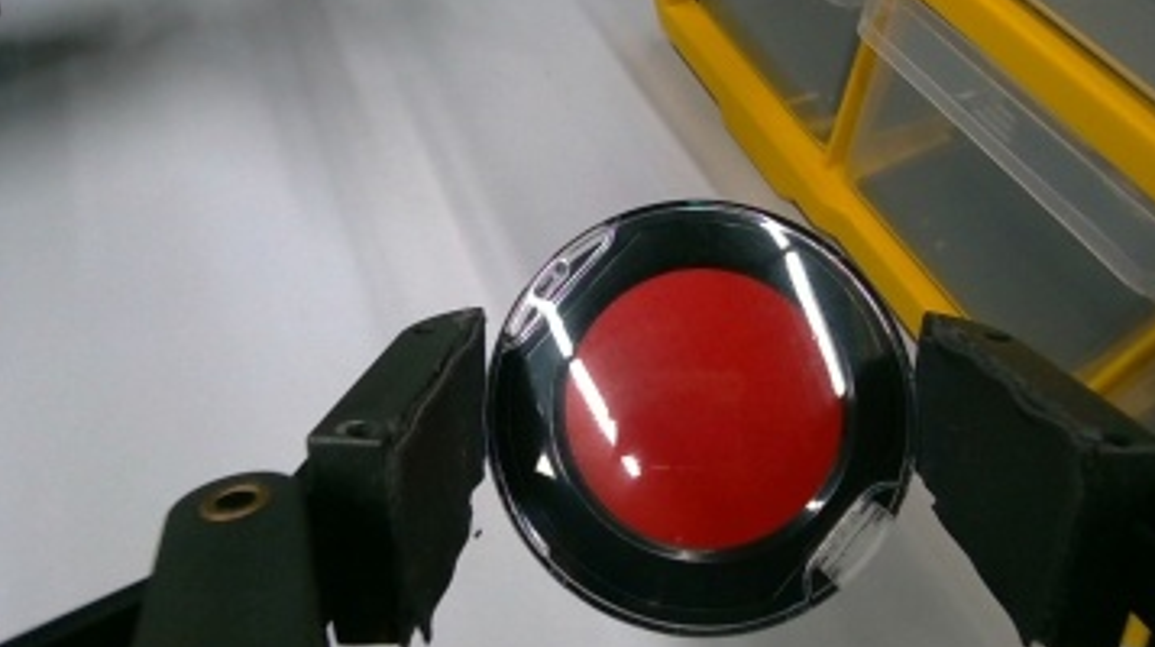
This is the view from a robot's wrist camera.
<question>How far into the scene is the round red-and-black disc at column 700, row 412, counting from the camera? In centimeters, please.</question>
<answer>Maybe 8.5 cm.</answer>
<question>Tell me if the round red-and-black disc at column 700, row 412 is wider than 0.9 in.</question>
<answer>yes</answer>
